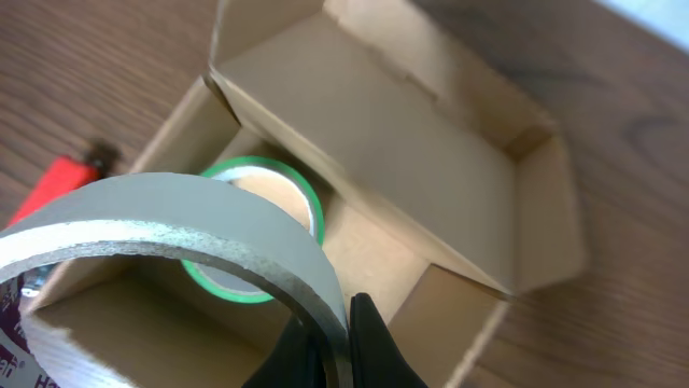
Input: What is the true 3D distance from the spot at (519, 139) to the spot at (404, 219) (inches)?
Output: 5.4 in
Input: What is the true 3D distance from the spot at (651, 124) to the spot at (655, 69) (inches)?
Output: 2.0 in
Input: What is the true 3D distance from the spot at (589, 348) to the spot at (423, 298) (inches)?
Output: 6.7 in
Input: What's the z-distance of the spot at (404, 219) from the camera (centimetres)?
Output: 18.6 cm
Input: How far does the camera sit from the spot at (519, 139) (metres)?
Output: 0.263 m
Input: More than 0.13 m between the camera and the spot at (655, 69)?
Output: yes
